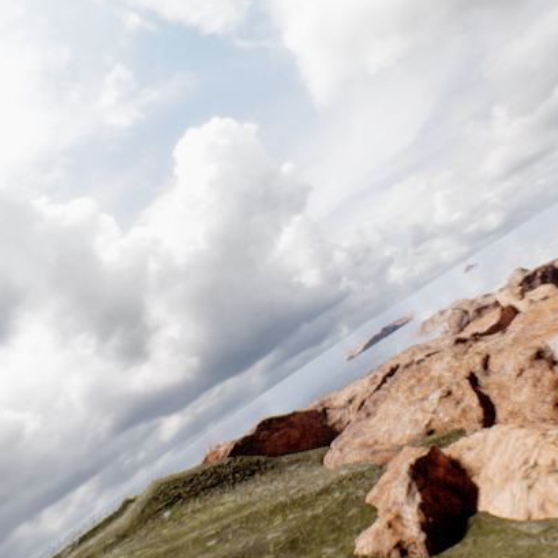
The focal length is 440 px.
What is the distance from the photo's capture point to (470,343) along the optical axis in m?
70.6

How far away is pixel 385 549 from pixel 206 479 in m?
38.8

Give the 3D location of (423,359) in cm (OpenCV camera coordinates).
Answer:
(2520, 1363, 7707)

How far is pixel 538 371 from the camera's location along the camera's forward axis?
137 feet

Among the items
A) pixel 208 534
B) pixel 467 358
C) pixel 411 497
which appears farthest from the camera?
pixel 467 358

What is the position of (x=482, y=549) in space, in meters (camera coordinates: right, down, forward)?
(9.29, 12.16, 21.09)

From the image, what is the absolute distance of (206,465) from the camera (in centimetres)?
6768

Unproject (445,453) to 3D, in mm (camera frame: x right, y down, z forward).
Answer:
(13651, 14053, 37066)

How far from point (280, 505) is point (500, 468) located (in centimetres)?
1888

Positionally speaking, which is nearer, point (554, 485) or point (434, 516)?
point (554, 485)

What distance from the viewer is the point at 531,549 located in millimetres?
18661

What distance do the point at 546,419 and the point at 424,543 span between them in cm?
2190

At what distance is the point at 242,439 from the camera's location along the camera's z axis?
2855 inches

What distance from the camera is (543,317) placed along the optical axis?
56263 mm

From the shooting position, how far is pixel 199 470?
64.1 metres

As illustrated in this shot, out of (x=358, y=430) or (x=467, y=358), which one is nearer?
(x=467, y=358)

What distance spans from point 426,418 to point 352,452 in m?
8.96

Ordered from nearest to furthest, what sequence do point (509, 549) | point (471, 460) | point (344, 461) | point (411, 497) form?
point (509, 549)
point (411, 497)
point (471, 460)
point (344, 461)

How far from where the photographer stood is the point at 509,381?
46543 millimetres

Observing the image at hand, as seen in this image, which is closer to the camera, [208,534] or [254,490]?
[208,534]

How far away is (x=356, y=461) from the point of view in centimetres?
4596

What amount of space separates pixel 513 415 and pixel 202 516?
3196 cm

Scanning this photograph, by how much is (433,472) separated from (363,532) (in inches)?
247
